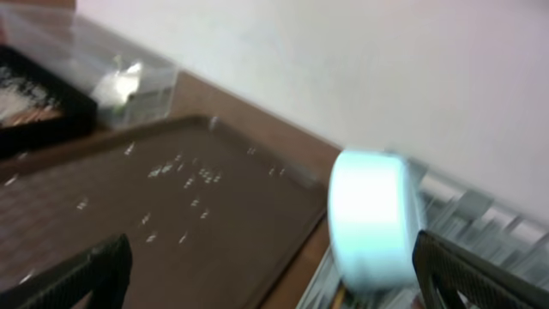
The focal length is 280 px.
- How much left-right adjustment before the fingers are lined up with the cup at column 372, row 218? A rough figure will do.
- 7 centimeters to the right
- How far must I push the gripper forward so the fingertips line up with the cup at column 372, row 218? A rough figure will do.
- approx. 8 centimeters
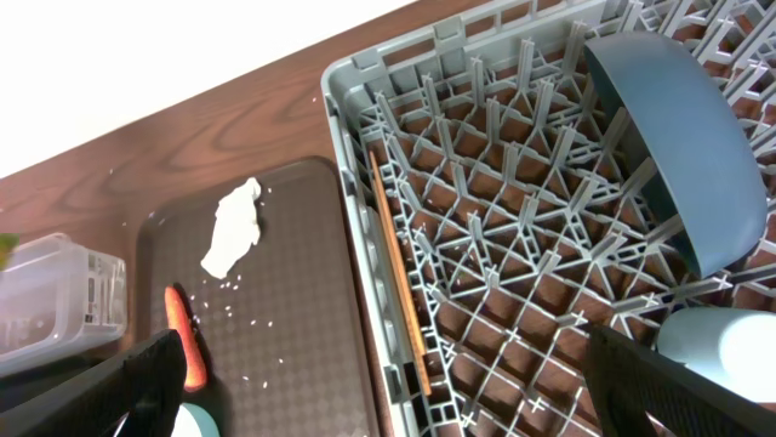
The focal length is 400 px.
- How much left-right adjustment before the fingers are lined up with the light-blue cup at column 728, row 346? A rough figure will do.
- 24 centimeters to the right
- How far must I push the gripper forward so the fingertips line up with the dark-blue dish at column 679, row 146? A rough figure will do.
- approx. 15 centimeters
